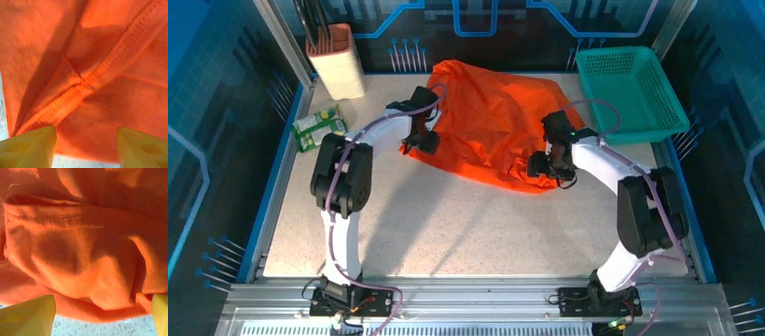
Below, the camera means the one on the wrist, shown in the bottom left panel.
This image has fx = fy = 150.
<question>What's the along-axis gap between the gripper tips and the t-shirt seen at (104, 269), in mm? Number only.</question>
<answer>21</answer>
